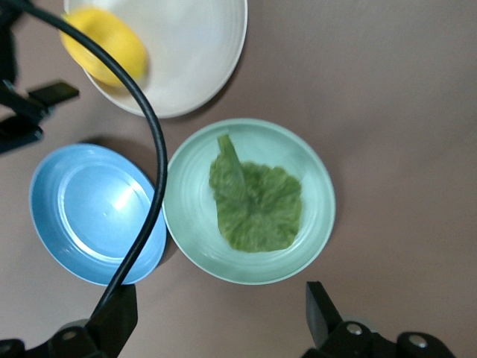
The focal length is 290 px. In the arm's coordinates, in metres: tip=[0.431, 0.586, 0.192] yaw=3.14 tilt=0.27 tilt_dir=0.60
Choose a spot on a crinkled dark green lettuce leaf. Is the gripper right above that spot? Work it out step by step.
Crinkled dark green lettuce leaf: at (257, 198)
Spot straight below the gripper: (263, 193)
Error right in the picture ≈ -0.006 m
Error up in the picture ≈ -0.005 m
Picture right, in the arm's axes = (cos(yaw), sin(yaw)) = (cos(3.14), sin(3.14)) = (-1.000, 0.002)
Picture up, in the arm's axes = (-sin(yaw), cos(yaw)) = (-0.002, -1.000)
Move = error right × picture right + error up × picture up = -0.006 × (-1.000, 0.002) + (-0.005) × (-0.002, -1.000) = (0.006, 0.005) m
Goal = tip + move = (0.431, 0.586) + (0.006, 0.005) = (0.437, 0.591) m
Distance to move = √(0.006² + 0.005²) = 0.008 m
Lined up (within 0.02 m)? 0.008 < 0.02, so yes
